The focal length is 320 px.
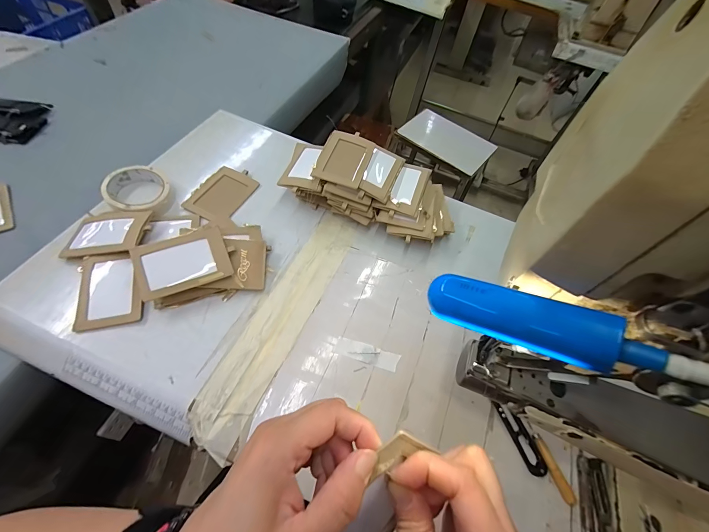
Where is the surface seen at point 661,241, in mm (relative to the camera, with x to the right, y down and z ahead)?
(100, -8, 104)

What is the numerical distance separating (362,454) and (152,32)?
121.3 centimetres

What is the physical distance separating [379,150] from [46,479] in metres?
0.786

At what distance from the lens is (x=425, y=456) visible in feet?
0.592

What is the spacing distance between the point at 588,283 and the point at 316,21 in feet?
4.356

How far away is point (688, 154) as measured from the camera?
0.289 feet

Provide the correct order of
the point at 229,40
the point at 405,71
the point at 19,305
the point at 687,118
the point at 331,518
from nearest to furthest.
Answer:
the point at 687,118
the point at 331,518
the point at 19,305
the point at 229,40
the point at 405,71

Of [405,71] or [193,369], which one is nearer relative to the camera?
[193,369]

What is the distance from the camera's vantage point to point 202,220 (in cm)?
50.1

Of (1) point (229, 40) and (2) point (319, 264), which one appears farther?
(1) point (229, 40)

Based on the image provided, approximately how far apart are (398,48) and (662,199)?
185.3cm

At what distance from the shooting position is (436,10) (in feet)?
3.600

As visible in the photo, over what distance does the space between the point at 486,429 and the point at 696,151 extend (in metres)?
0.388

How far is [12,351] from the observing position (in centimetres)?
38.7

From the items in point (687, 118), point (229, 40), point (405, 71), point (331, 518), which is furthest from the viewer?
point (405, 71)

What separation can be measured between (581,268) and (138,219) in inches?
20.16

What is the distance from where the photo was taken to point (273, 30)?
94.9 cm

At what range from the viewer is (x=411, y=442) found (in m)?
0.187

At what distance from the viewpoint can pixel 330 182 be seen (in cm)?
48.0

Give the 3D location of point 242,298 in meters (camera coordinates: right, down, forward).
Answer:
(-0.155, 0.045, 0.438)

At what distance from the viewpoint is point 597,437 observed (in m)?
0.262

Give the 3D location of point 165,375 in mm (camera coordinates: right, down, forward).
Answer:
(-223, 130, 376)

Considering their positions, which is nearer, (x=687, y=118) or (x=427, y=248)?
(x=687, y=118)
